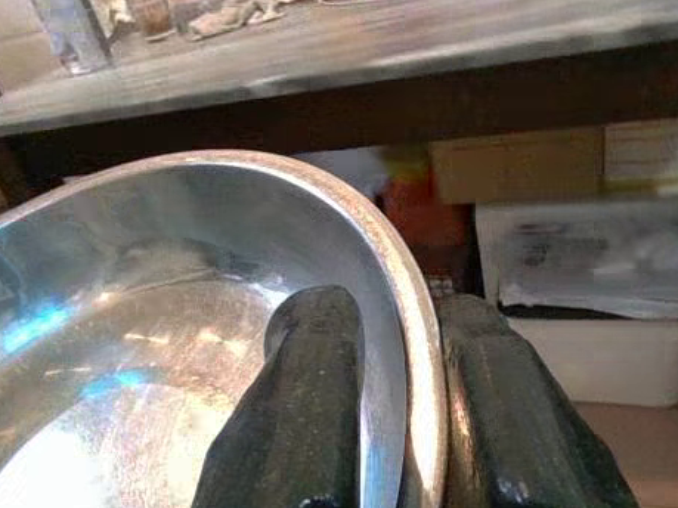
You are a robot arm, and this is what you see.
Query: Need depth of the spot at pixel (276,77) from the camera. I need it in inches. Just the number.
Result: 24.0
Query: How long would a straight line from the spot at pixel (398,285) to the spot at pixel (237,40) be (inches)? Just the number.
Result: 32.9
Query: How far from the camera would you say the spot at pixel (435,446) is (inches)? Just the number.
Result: 2.9
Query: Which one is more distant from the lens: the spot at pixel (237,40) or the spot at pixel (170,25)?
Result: spot at pixel (170,25)
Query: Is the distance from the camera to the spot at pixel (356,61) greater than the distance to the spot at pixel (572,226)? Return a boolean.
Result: False
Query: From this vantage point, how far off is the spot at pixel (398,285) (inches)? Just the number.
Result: 4.0
